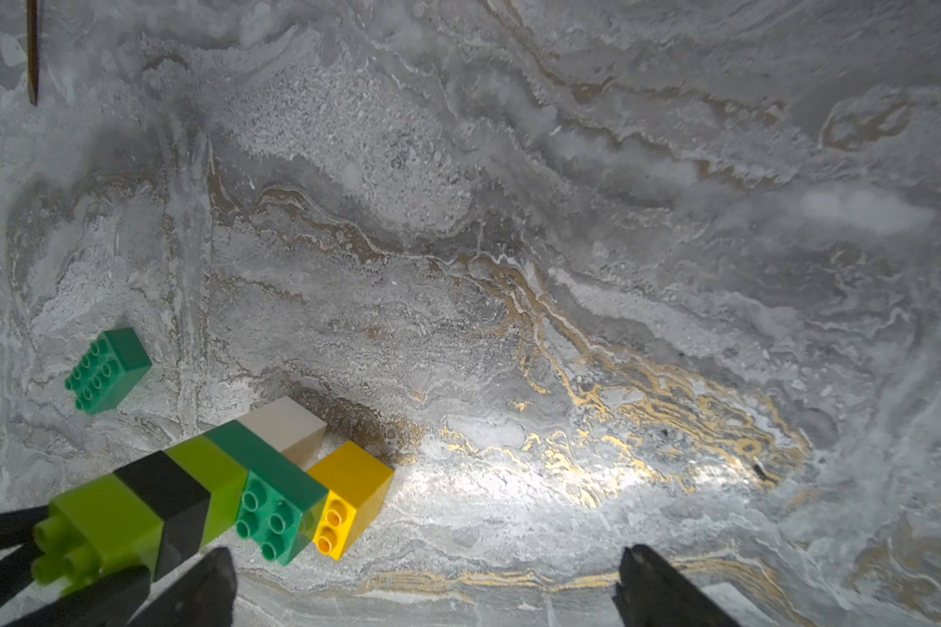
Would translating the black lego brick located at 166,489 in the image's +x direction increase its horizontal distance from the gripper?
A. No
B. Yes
A
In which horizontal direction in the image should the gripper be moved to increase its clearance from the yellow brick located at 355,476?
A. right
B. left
A
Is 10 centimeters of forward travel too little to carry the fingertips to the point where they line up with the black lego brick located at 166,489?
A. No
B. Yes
A
